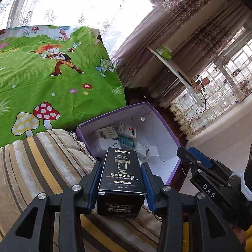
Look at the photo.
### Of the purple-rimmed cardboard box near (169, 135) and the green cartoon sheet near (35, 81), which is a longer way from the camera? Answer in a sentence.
Of the purple-rimmed cardboard box near (169, 135) and the green cartoon sheet near (35, 81), the more distant from the viewpoint is the purple-rimmed cardboard box.

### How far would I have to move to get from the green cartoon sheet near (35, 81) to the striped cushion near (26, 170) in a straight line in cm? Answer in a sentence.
The real-world distance between the green cartoon sheet near (35, 81) and the striped cushion near (26, 170) is approximately 25.8 cm.

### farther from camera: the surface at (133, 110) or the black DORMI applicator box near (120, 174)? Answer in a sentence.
Comparing the surface at (133, 110) with the black DORMI applicator box near (120, 174), the object at greater depth is the surface at (133, 110).

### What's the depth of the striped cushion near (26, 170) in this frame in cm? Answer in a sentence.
From the viewpoint of this photo, the striped cushion near (26, 170) is 8.9 cm away.

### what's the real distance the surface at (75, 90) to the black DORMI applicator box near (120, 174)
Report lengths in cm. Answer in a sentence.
The distance from the surface at (75, 90) to the black DORMI applicator box near (120, 174) is 27.4 cm.

